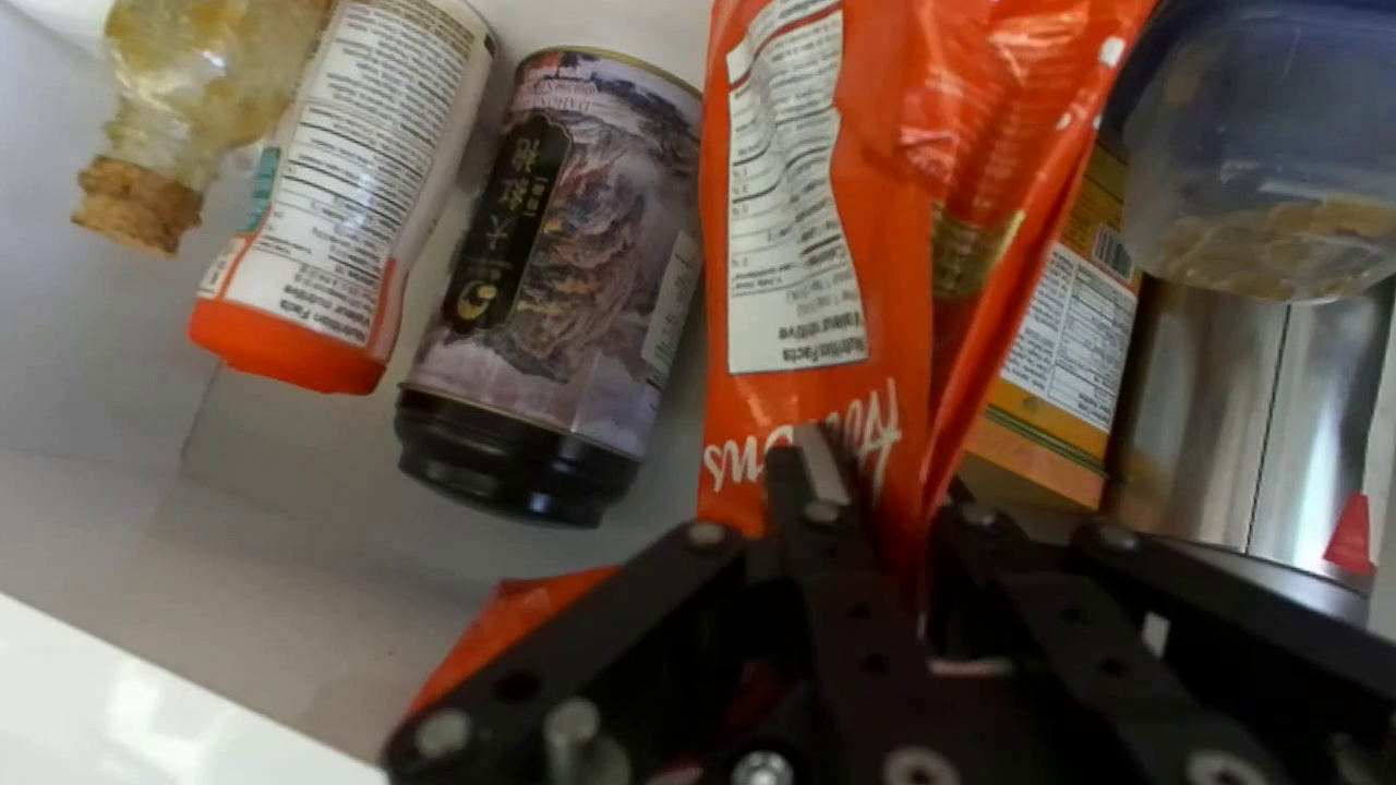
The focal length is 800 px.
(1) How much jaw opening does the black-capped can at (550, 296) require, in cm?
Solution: Roughly 8.5 centimeters
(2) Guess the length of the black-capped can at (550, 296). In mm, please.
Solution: Roughly 164 millimeters
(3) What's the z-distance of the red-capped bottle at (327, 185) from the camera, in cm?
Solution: Roughly 24.4 centimeters
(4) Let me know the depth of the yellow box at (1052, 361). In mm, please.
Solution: Roughly 229 millimeters
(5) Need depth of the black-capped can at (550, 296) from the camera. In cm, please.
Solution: Roughly 26.4 centimeters
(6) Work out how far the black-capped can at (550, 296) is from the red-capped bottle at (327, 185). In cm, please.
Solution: Roughly 7.4 centimeters
